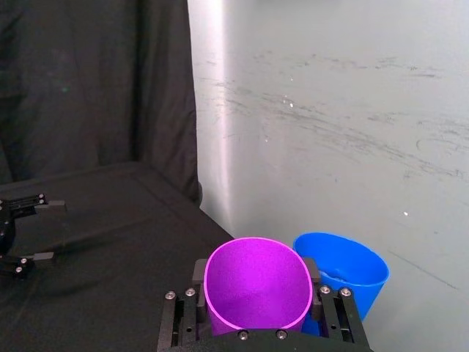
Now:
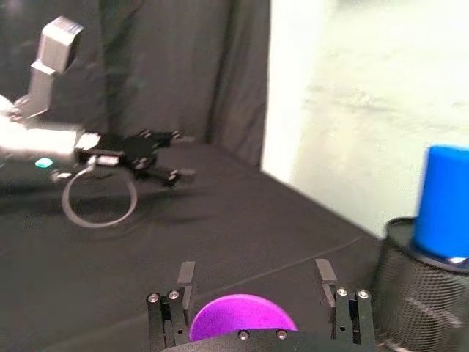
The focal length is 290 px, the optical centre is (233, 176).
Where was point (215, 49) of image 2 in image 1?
[126, 58]
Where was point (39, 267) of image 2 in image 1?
out of view
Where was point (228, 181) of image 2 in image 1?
[140, 218]
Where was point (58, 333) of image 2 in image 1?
out of view
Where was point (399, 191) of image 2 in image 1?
[329, 203]
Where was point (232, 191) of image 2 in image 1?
[140, 234]
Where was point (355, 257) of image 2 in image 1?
hidden
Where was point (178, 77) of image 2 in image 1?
[86, 94]
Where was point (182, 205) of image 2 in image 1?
[73, 266]
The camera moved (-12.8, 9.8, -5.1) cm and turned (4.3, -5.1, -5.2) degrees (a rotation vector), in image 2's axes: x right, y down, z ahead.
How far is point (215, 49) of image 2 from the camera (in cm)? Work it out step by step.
Same point in image 1: (126, 58)
Lens distortion: small
Corrected for the turn = (126, 58) rotated by (-4.3, 5.1, 5.2) degrees = (166, 78)
Shift in x = 166 - 215 = -49 px
Pixels from centre = 166 - 233 = -67 px
Depth = (focal length · move right - pixels from centre · move ahead) / shift = (290 · (-12.8) - (-67) · (-5.1)) / (-49) = (-3712 - 341.7) / (-49) = -4053.7 / (-49) = 82.7 cm
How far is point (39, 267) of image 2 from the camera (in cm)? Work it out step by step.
Same point in image 1: out of view, so can't triangulate
Depth by eye ≈ 32.1 cm
